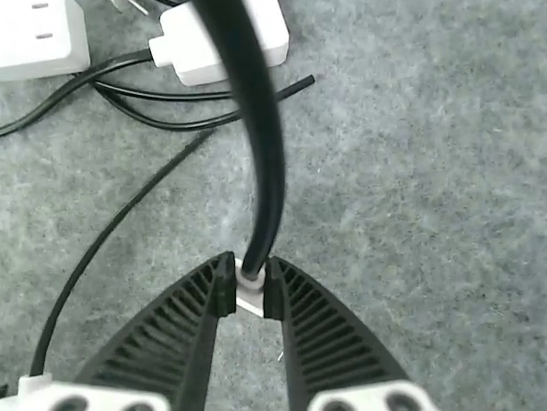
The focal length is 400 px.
- Distance from camera to the surface at (520, 397): does it exceed 10 centimeters?
= yes
- The surface at (70, 134) from the surface at (181, 41), distance? Report lengths in cm.
= 6.9
- How far would I have to move to get from the surface at (66, 389) to the surface at (106, 54) in a straight line? Report lengths in cm.
= 16.3
- I'd like to know which is nearer the camera: the surface at (66, 389) or the surface at (460, 190).
= surface at (66, 389)
- What's the depth to the surface at (70, 134)? Report lengths in cm.
= 18.9
- Quick one: depth of the surface at (181, 41)? Report lengths in cm.
= 16.8
